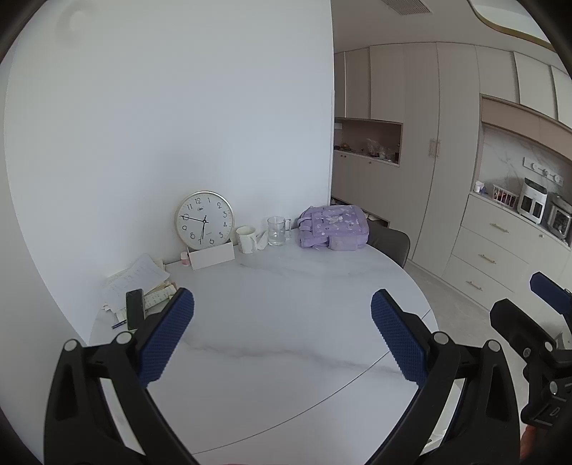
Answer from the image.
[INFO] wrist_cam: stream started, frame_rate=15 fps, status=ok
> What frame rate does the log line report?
15 fps
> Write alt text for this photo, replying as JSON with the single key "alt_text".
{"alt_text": "Wide-angle view from a gripper over a white table with a round clock, a white jug and a purple package, with pale cabinets behind."}
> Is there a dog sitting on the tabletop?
No, there is no dog on the tabletop.
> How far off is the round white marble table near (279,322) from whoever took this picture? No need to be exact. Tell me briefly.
65 cm.
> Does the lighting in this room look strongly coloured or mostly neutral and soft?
The lighting looks mostly neutral and soft.
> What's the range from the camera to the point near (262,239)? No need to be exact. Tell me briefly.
Around 102 cm.
